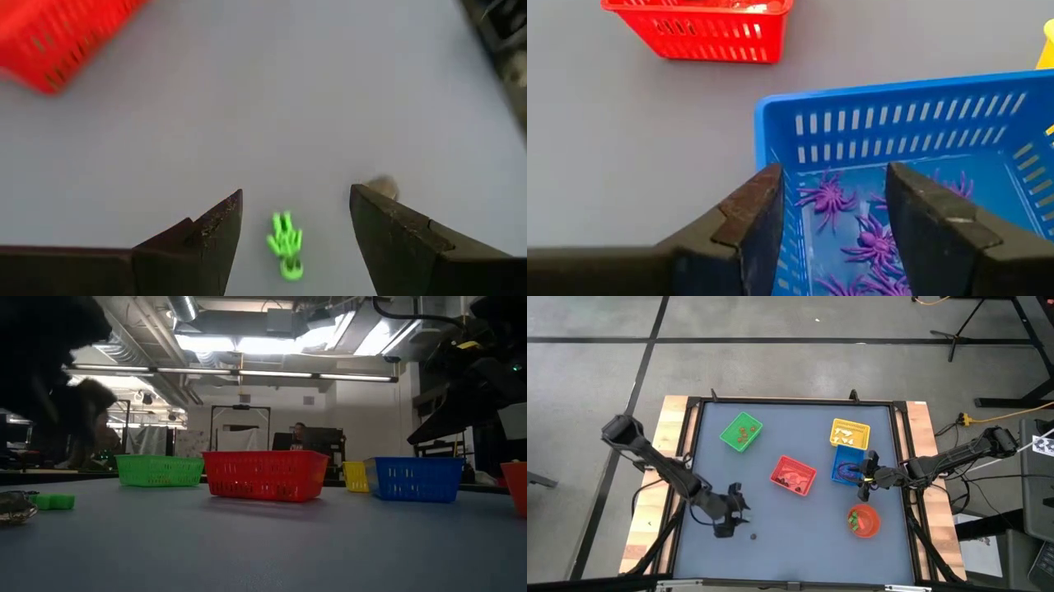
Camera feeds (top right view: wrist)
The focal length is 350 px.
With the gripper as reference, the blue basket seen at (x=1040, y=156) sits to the right.
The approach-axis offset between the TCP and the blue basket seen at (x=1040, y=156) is 2.6 in.
